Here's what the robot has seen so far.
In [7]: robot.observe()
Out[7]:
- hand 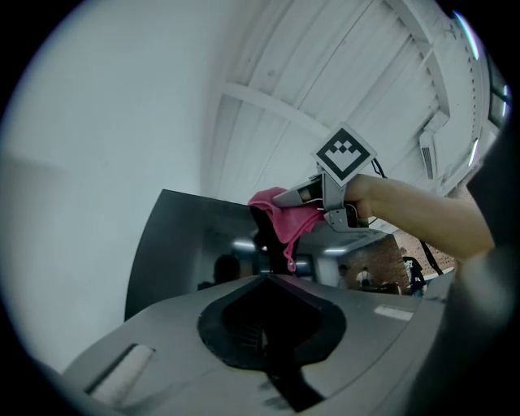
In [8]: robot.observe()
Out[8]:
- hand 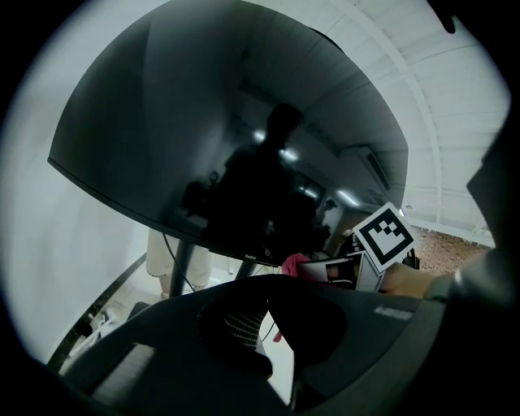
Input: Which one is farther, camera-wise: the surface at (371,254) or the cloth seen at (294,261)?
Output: the cloth seen at (294,261)
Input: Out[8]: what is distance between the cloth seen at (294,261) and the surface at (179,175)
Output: 22.8 centimeters
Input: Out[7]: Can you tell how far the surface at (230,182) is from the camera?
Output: 178.0 centimeters
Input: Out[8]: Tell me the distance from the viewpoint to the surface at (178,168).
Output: 14.8 centimeters
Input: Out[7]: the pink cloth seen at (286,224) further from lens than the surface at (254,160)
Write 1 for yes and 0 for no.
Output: 0
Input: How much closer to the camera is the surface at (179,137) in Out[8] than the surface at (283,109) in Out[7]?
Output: 82.7 centimeters
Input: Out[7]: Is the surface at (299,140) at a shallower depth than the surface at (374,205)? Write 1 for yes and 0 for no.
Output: 0
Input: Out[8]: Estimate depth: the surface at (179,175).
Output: 15.1 centimeters
